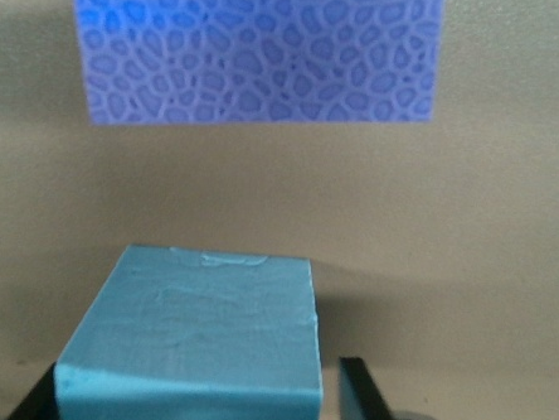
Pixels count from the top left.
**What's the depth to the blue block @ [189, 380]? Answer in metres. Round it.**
Around 0.11 m.

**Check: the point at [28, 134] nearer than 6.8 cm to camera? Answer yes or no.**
No.

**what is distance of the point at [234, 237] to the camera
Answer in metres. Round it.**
Its depth is about 0.16 m.

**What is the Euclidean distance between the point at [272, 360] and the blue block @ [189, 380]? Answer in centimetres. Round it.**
Around 2 cm, point to point.

